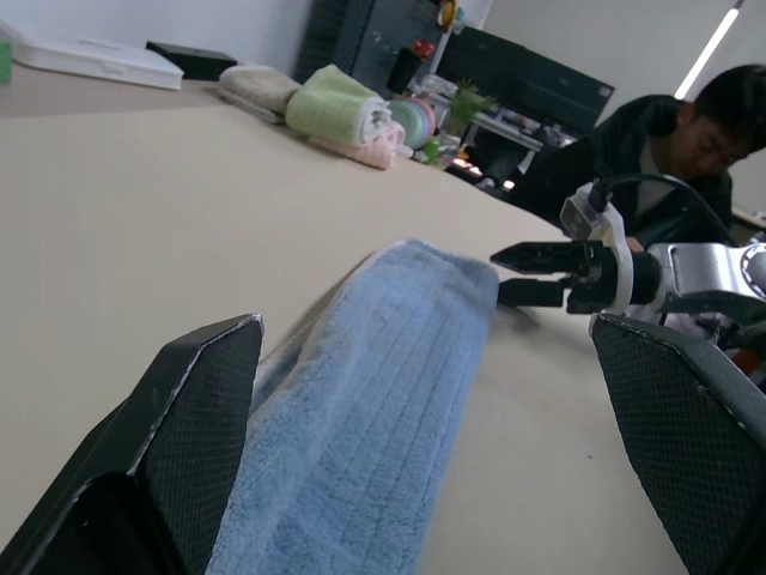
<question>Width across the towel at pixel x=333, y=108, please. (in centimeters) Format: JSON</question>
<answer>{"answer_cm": 12.3}</answer>
